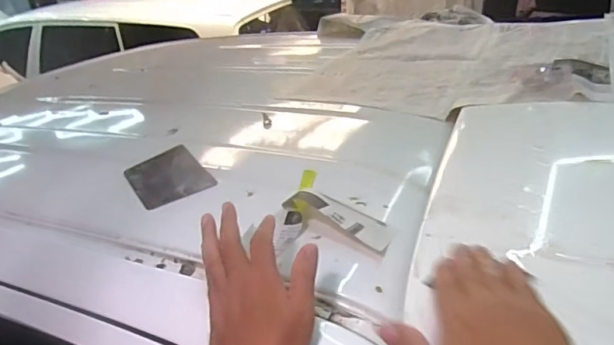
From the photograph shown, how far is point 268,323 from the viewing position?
419 mm

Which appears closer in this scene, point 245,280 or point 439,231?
point 245,280

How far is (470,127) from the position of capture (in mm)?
660

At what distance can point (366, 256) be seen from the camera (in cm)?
53.0

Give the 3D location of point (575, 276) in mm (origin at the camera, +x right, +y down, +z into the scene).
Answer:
(223, 86, 411)

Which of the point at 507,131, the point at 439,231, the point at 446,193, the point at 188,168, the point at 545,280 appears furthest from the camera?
the point at 188,168

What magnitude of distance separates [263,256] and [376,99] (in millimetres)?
506

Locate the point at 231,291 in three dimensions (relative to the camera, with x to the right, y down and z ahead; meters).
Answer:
(-0.068, 0.108, 0.449)

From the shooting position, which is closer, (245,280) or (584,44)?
(245,280)

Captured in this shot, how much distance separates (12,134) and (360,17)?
1.99 m

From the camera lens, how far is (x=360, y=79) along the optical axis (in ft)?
3.30

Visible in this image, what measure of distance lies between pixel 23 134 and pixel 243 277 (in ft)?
8.33

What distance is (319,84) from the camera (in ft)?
3.30

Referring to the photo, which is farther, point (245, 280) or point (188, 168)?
point (188, 168)

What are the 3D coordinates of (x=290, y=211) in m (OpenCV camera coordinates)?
(-0.020, 0.046, 0.583)

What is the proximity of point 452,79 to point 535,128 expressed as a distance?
0.33m

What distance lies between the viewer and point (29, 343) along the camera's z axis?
1082mm

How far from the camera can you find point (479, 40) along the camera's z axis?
116.7cm

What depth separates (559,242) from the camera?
45.6cm

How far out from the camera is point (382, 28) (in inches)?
52.94

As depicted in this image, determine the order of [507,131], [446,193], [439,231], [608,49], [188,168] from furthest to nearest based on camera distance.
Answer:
[608,49]
[188,168]
[507,131]
[446,193]
[439,231]

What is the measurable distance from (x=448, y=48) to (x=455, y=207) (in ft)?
2.40

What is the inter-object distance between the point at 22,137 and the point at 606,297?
2746mm
